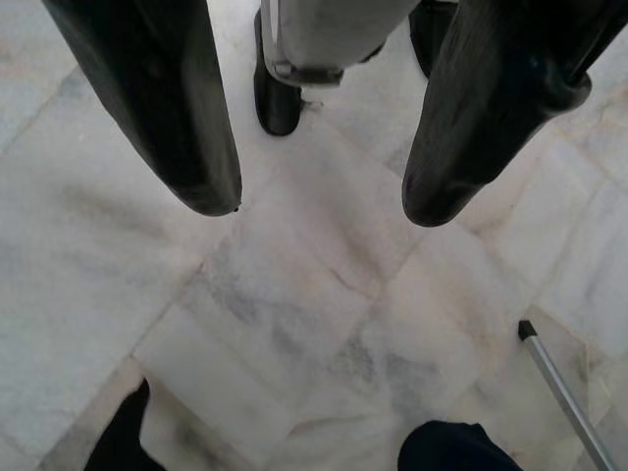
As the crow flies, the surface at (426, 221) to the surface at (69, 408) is 72.0 centimetres.
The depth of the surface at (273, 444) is 68.9 centimetres.
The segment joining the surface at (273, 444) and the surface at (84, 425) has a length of 31.1 centimetres.
